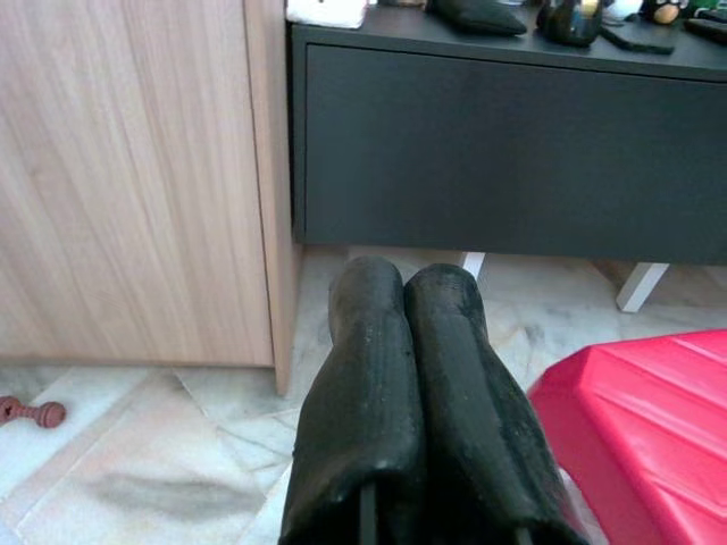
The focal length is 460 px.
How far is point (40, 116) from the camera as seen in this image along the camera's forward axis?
465 mm

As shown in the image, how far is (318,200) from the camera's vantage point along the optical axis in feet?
2.446

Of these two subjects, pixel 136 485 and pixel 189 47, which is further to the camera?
pixel 136 485

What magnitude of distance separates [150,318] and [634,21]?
94.6 centimetres

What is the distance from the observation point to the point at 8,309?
0.659 meters

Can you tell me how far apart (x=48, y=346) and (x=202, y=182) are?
432 millimetres

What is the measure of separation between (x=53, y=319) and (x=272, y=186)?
41.9cm

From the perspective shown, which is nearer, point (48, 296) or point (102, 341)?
point (48, 296)

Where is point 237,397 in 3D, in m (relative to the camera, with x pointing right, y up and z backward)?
(-0.230, -0.221, -0.818)

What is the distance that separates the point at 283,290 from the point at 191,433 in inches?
11.74

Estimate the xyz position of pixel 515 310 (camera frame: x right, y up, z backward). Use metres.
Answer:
(0.338, -0.085, -1.060)

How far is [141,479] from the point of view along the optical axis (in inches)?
27.55

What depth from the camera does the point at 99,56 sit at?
1.399 ft

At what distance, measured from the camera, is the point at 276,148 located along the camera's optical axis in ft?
1.781

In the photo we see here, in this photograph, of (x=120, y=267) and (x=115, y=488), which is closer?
(x=120, y=267)

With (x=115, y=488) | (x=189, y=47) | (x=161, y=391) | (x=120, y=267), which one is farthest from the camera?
(x=161, y=391)

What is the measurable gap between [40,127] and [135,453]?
1.661ft

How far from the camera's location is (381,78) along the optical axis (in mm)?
619

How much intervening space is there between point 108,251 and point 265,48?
0.340 m

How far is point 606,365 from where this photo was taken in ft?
1.207

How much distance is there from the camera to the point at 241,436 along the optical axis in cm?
76.5

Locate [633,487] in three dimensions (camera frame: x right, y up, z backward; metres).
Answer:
(0.174, -0.141, -0.302)

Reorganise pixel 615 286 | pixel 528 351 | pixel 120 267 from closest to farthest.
pixel 120 267 < pixel 528 351 < pixel 615 286
